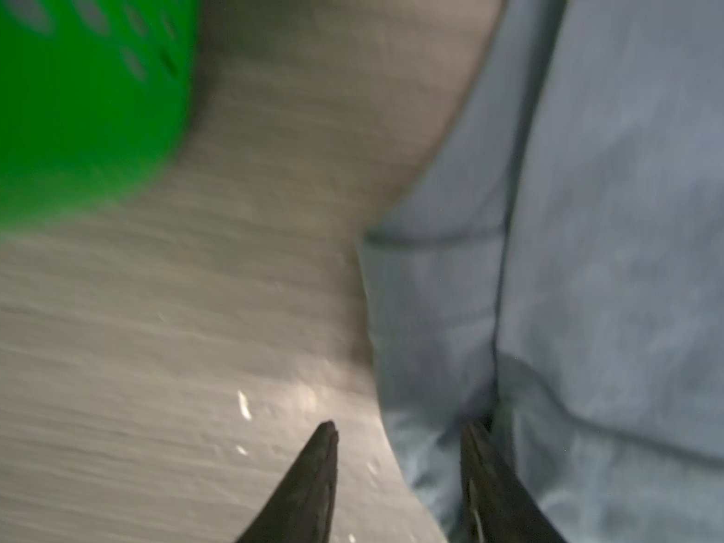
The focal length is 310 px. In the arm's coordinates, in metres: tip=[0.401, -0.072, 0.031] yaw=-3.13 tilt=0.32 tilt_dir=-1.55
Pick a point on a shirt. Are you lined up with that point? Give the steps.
Shirt: pixel (661, 240)
Where the gripper would land: (391, 420)
Error right in the picture ~ 0.078 m
Error up in the picture ~ 0.058 m
Picture right, in the arm's axes = (cos(yaw), sin(yaw)) = (cos(-3.13), sin(-3.13)) = (-1.000, -0.012)
Picture up, in the arm's axes = (-sin(yaw), cos(yaw)) = (0.012, -1.000)
Move = error right * picture right + error up * picture up = 0.078 * (-1.000, -0.012) + 0.058 * (0.012, -1.000) = (-0.077, -0.059) m
Goal = tip + move = (0.401, -0.072) + (-0.077, -0.059) = (0.324, -0.131) m
Length of the move = sqrt((-0.077)**2 + (-0.059)**2) = 0.097 m
Lined up (within 0.02 m)? 0.097 >= 0.02, so no
